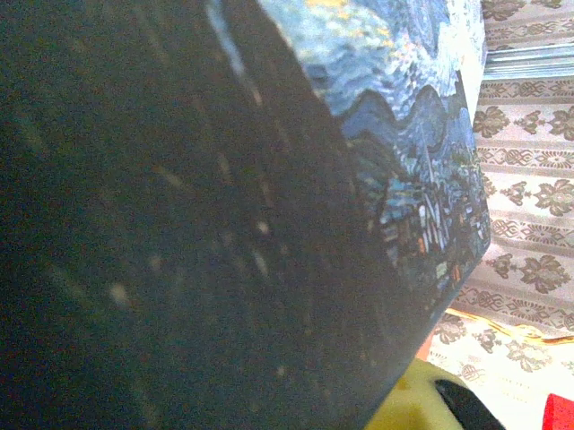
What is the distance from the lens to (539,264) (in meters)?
0.619

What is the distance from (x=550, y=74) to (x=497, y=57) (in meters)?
0.100

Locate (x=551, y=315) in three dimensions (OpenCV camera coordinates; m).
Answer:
(0.450, 0.173, 0.596)

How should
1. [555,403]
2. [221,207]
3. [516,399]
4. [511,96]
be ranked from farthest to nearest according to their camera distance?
[511,96] → [516,399] → [555,403] → [221,207]

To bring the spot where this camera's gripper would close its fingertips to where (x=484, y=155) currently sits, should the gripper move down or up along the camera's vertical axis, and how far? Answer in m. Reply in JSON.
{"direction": "up", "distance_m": 0.156}

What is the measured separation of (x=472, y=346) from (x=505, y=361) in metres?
0.055

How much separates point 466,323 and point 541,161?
33.5 cm

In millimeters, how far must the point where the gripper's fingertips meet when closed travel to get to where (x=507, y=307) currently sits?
680

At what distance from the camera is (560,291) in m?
0.596

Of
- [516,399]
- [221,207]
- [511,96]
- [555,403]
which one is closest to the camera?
[221,207]

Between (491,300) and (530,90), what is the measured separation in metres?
0.417

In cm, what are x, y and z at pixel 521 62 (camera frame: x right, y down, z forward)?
(45.2, -30.0, 67.5)

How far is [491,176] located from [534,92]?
181mm

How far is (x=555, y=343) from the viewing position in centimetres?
46.0

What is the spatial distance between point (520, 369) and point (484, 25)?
2.027ft

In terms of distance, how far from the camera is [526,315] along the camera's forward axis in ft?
2.013

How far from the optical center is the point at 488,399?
616 mm

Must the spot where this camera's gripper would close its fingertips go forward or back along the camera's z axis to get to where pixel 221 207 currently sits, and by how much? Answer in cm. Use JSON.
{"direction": "back", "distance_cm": 4.7}

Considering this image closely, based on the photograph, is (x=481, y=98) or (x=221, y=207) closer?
(x=221, y=207)

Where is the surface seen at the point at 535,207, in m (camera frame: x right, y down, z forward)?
(0.453, -0.015, 0.638)

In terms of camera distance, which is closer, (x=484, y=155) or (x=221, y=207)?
(x=221, y=207)

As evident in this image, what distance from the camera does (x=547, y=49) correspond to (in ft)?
2.116

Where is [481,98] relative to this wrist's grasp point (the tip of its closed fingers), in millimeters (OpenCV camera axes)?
(398, -281, 631)

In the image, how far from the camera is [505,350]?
61.5cm

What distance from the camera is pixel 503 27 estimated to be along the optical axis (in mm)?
625

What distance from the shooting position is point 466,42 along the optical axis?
1.711 feet
